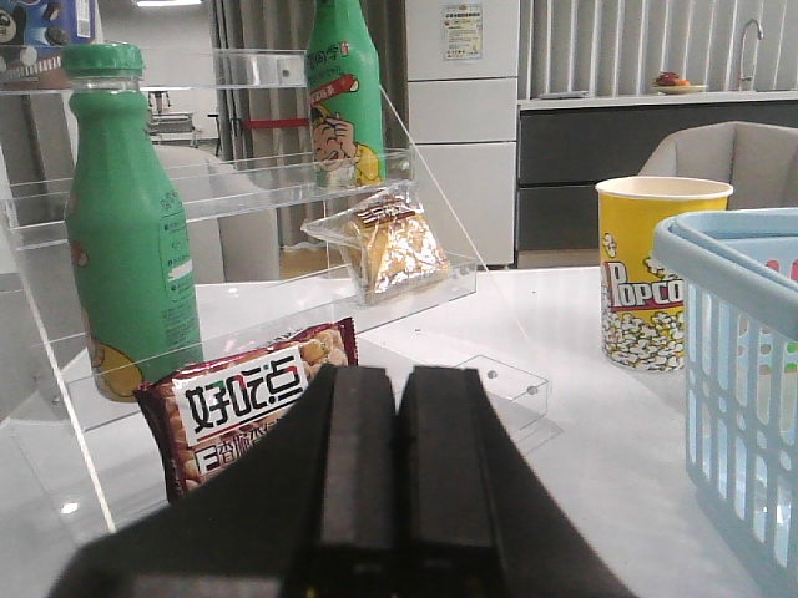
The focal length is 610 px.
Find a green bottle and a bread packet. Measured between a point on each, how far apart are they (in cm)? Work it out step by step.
Green bottle: at (126, 214), depth ~ 34.5 cm
Bread packet: at (392, 252), depth ~ 50.5 cm
Offset across the image ~ 14.8 cm
Depth offset = 50.5 - 34.5 = 16.0 cm
Total distance = sqrt(offset across the image**2 + depth offset**2) = sqrt(14.8**2 + 16.0**2) = 21.8 cm
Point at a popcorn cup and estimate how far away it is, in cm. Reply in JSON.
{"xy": [641, 293], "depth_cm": 58.0}
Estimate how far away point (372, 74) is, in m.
0.536
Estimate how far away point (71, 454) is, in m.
0.501
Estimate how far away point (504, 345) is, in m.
0.680
